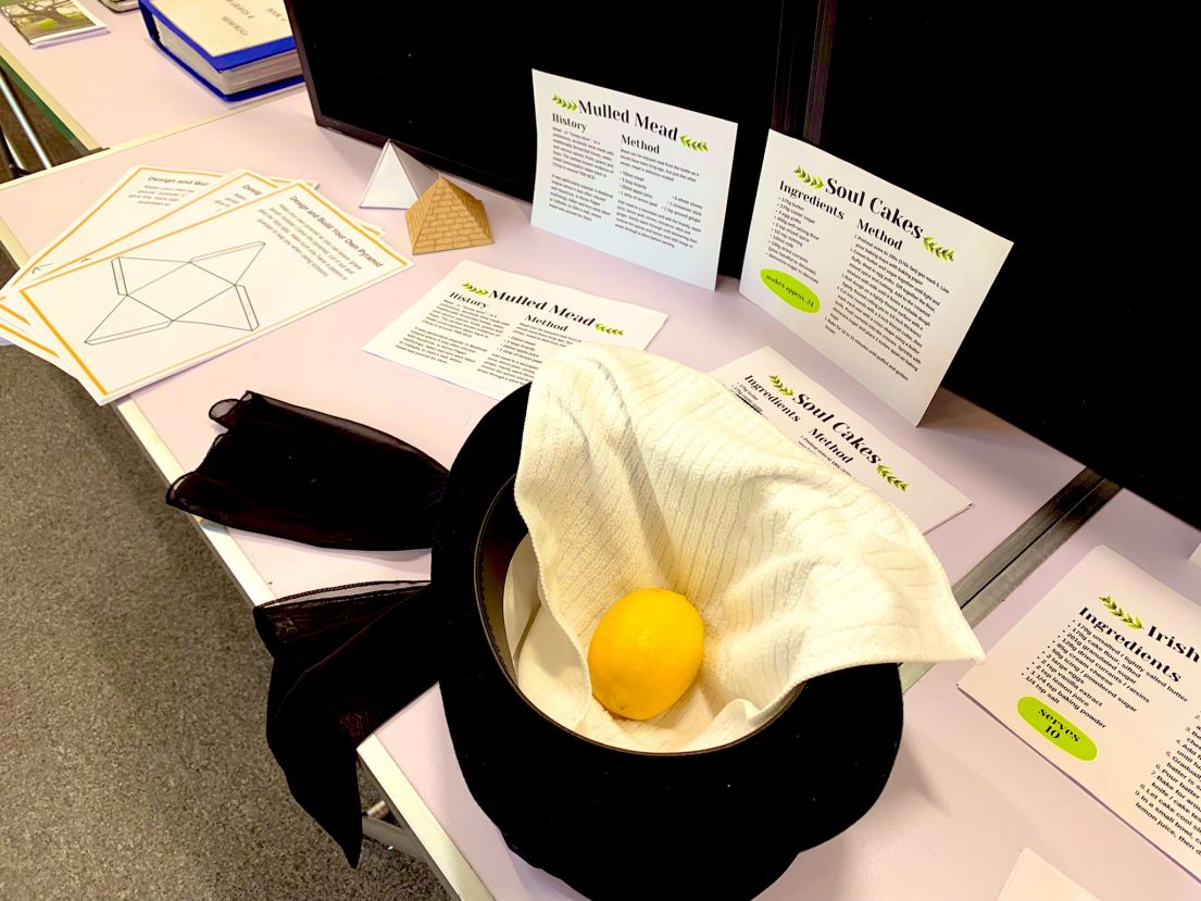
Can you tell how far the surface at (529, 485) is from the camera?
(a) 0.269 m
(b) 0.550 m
b
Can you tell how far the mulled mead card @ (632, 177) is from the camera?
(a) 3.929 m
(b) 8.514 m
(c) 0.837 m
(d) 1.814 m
c
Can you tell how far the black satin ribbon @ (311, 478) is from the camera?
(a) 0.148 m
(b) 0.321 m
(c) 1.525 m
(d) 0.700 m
d
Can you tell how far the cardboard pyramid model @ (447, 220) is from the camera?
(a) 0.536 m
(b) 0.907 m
b
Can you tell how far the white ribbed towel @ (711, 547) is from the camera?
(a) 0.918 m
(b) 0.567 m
b
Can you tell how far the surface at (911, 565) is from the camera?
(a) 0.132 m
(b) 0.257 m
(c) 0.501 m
c
